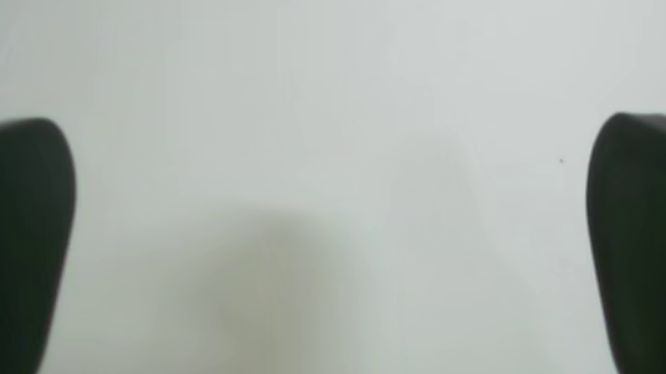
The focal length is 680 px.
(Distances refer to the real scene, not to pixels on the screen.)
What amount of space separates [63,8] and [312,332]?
149mm

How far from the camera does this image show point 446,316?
17.6 cm

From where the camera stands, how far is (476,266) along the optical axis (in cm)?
17.7

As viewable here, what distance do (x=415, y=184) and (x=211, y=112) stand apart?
2.81 inches

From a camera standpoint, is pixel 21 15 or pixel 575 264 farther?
pixel 21 15

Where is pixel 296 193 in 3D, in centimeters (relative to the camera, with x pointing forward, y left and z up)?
(19.9, 1.1, -0.2)

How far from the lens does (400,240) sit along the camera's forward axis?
0.607 feet

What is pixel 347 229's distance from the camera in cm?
19.1

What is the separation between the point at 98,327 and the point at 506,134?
131mm

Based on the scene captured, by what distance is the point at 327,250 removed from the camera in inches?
7.53

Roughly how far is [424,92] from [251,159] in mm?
56

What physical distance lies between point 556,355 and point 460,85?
78 millimetres

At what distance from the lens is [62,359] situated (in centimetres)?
20.2

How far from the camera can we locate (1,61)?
9.61 inches

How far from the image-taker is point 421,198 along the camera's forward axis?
186 millimetres

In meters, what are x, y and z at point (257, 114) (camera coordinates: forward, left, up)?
(0.211, 0.023, 0.022)

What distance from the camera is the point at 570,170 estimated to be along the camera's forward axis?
0.576ft

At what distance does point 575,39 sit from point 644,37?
0.70 inches

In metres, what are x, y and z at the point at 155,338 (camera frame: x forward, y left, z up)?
(0.197, 0.051, -0.044)
